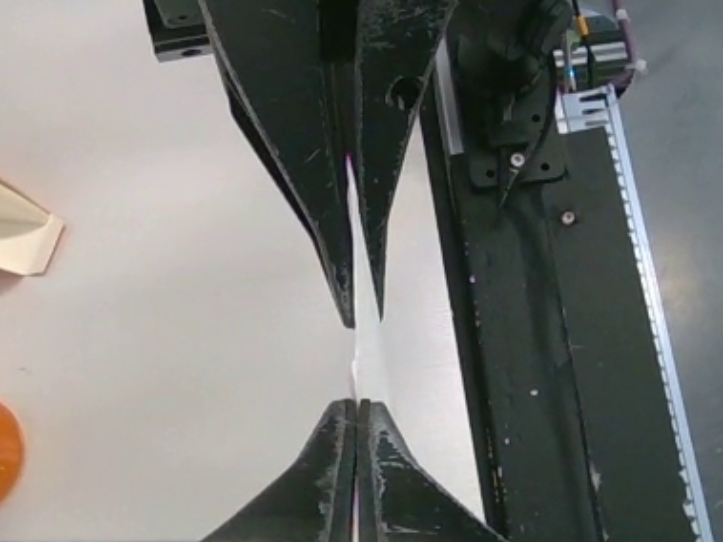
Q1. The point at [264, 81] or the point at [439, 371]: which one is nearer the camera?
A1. The point at [264, 81].

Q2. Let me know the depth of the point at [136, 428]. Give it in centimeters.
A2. 51.5 cm.

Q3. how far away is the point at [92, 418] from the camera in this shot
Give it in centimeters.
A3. 51.9 cm.

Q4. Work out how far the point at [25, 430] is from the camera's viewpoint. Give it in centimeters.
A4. 52.0 cm.

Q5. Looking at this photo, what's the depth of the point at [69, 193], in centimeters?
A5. 57.8 cm.

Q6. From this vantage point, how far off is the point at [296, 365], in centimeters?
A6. 52.1 cm.

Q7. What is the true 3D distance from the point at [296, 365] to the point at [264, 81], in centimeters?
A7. 37.5 cm.

